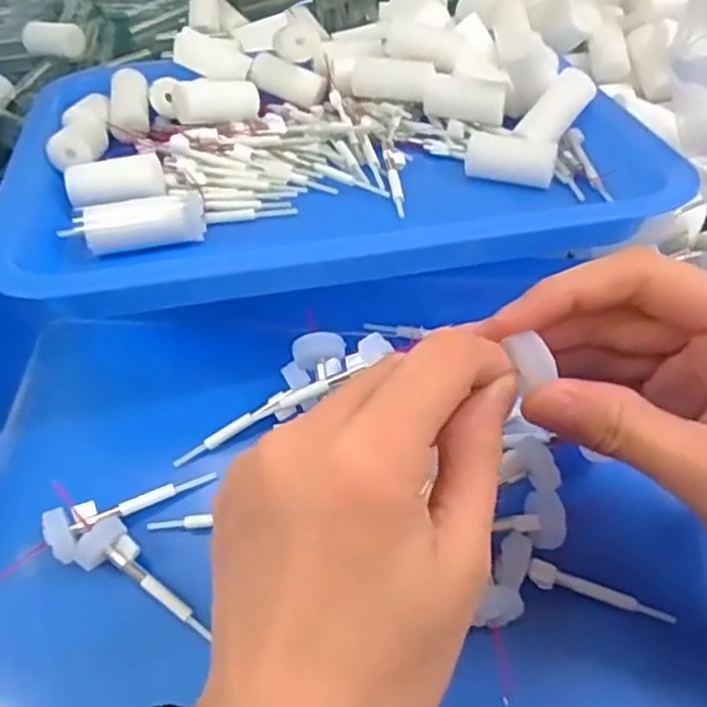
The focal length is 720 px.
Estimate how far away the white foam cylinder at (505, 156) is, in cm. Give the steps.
Edge pixels: (465, 152), (554, 167)
True size ≈ 4.3 cm
Apparent size = sqrt((554 - 465)^2 + (167 - 152)^2) = 90 px
Distance from the camera = focal length * true size / apparent size = 720 * 4.3 / 90 = 34.4 cm
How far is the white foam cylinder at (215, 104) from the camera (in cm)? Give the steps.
Edge pixels: (171, 101), (260, 101)
True size ≈ 4.5 cm
Apparent size = 260 - 171 = 89 px
Distance from the camera = focal length * true size / apparent size = 720 * 4.5 / 89 = 36.4 cm
